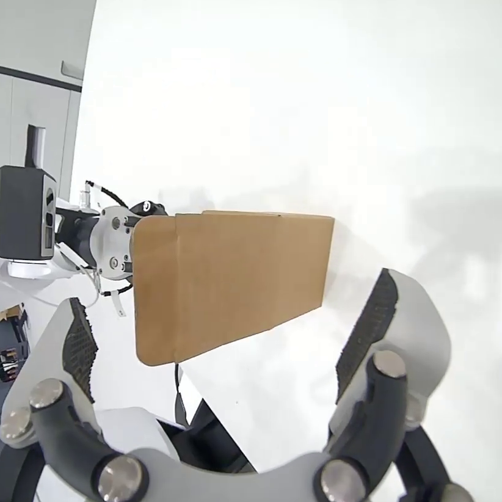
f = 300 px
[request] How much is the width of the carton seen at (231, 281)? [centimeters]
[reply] Approx. 8.1 cm.
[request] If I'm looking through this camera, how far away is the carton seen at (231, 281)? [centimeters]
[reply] Approx. 17.8 cm.
